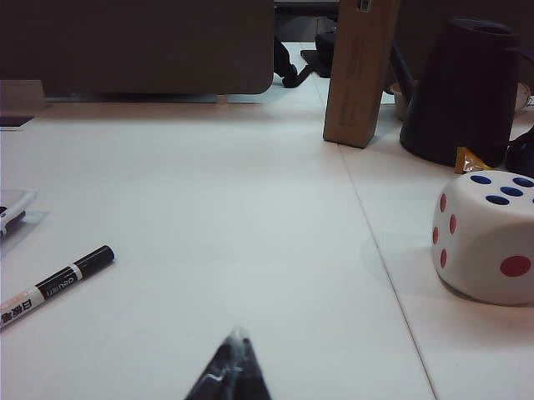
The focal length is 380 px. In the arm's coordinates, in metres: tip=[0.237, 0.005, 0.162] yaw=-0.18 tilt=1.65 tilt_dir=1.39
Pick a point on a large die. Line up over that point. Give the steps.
Large die: at (488, 237)
Going straight down, the gripper lands: below the picture
Gap right in the picture ≈ 0.163 m
Gap up in the picture ≈ 0.169 m
Picture right, in the arm's axes = (cos(yaw), sin(yaw)) = (cos(-0.18), sin(-0.18)) = (0.984, -0.179)
Picture up, in the arm's axes = (-sin(yaw), cos(yaw)) = (0.179, 0.984)
Move = gap right * picture right + gap up * picture up = 0.163 * (0.984, -0.179) + 0.169 * (0.179, 0.984) = (0.191, 0.137) m
Target = tip + move = (0.237, 0.005) + (0.191, 0.137) = (0.428, 0.142) m
Distance to move = sqrt(0.191^2 + 0.137^2) = 0.235 m
Lined up before the move (within 0.02 m)? 0.235 >= 0.02, so no
